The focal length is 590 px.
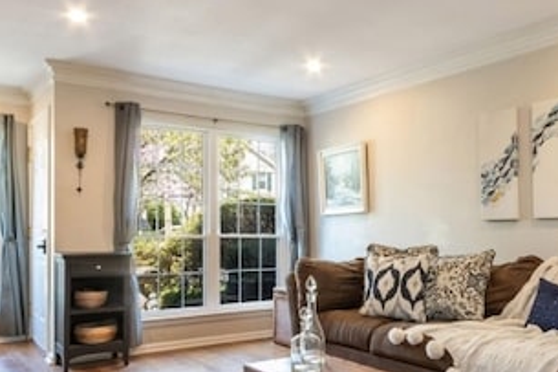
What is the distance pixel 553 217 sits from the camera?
11.8 feet

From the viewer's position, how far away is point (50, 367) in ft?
16.1

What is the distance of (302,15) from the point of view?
3.87 m

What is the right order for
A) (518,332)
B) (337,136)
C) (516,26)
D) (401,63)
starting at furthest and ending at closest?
(337,136), (401,63), (516,26), (518,332)

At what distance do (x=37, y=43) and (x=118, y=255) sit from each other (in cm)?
167

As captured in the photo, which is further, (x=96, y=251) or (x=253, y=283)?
(x=253, y=283)

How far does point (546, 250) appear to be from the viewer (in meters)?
3.67

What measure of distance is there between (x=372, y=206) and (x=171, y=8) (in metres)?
2.44

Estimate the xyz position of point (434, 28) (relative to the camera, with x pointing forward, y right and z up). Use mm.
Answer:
(3986, 1065, 1064)

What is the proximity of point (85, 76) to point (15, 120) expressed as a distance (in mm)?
1288

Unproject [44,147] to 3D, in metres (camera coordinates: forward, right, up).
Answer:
(5.53, -1.96, 0.31)

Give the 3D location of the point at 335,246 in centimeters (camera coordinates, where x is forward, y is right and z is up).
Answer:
(587, 58, -61)

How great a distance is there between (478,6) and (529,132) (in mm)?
908

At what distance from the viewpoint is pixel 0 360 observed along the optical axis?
5.25 metres

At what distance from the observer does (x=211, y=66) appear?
17.0 feet

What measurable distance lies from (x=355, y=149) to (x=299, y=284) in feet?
5.85

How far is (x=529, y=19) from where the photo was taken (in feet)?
12.2

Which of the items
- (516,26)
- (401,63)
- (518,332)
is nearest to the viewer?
(518,332)

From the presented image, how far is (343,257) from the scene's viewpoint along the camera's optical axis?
5.74 meters

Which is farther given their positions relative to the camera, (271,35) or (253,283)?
(253,283)

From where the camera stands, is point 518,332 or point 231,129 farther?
point 231,129

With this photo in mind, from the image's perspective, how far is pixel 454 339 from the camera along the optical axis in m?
2.93

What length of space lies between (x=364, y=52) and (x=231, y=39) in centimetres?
99
